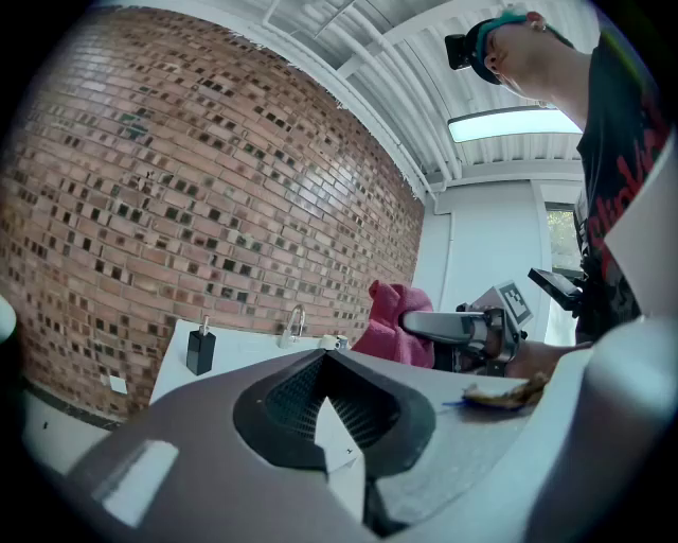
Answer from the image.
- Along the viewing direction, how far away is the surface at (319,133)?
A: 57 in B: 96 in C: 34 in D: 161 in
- C: 34 in
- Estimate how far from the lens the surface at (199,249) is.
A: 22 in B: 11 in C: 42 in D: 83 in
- A: 22 in
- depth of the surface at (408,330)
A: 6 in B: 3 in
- A: 6 in
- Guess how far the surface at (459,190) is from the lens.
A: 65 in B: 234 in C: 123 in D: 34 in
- A: 65 in
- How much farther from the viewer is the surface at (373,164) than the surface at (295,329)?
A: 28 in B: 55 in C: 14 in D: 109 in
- C: 14 in
